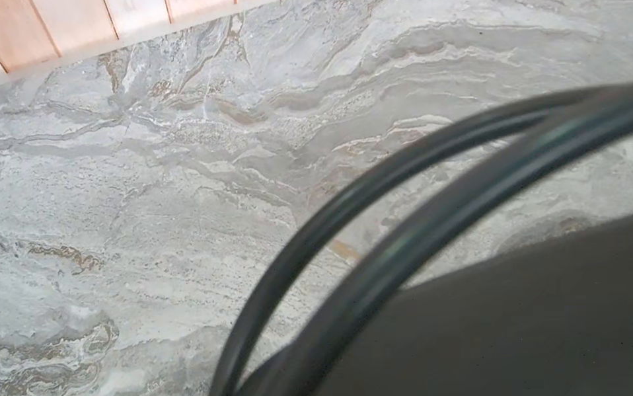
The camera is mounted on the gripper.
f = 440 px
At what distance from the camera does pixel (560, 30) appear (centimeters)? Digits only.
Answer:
46.4
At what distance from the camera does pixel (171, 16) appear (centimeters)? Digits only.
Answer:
49.6
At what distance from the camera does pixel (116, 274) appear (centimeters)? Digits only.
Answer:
32.7
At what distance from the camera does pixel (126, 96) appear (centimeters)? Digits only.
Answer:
41.7
